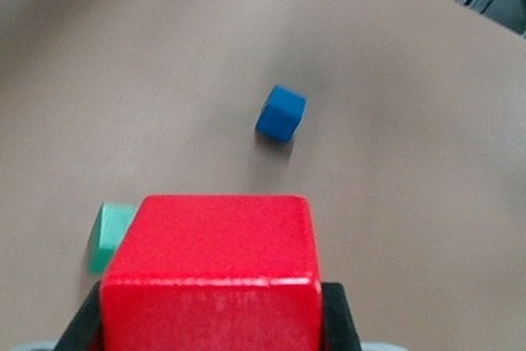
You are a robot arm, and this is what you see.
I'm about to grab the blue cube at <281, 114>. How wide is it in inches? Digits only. 2.2
